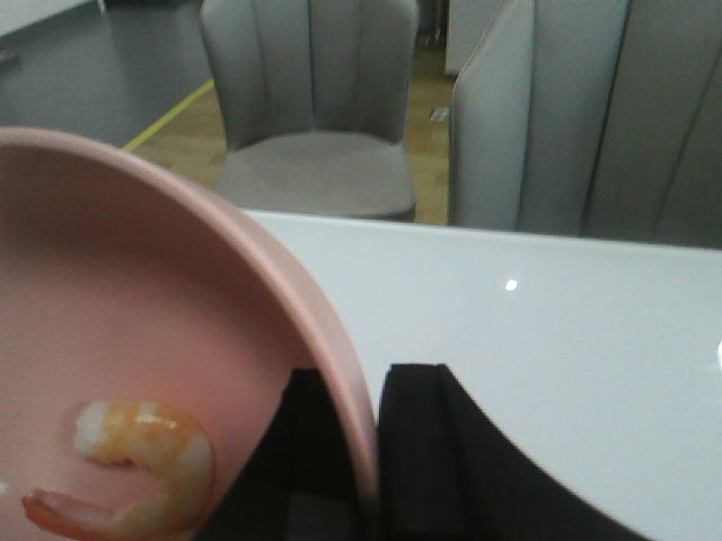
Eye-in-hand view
From the lens, the point at (624, 392) is about 39 cm away.
Of the point at (238, 18) and the point at (529, 173), the camera is farther from the point at (238, 18).
The picture puts the point at (706, 473) at a depth of 34 cm.
